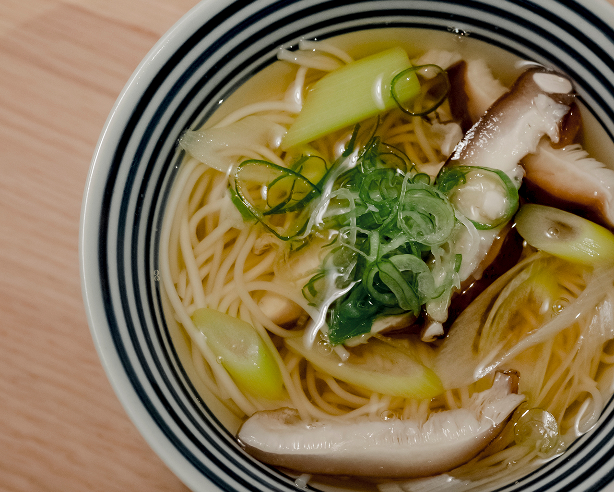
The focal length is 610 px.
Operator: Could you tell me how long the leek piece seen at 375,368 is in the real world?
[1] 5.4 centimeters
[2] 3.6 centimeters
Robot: 2
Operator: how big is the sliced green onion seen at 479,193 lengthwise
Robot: 1.9 centimeters
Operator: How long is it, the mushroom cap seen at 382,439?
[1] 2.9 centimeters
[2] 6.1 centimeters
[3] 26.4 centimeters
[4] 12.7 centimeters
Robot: 2
